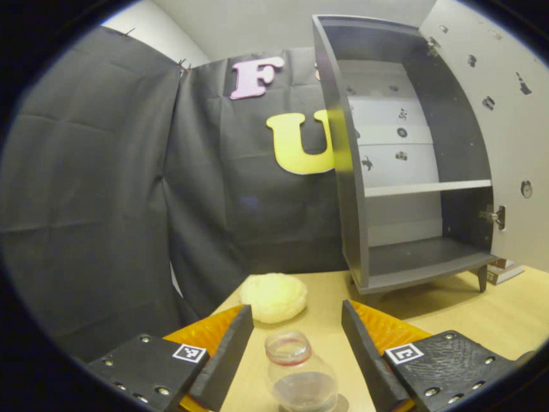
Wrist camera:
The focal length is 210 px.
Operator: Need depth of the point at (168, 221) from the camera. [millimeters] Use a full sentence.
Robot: The range from the camera to the point at (168, 221) is 917 mm.
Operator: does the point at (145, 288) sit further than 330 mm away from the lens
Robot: yes
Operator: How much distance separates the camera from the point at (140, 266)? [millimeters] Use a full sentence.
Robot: The distance from the camera to the point at (140, 266) is 666 mm.
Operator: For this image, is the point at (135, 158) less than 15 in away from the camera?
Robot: no
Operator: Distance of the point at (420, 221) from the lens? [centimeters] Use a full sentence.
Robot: The range from the camera to the point at (420, 221) is 58.7 cm.
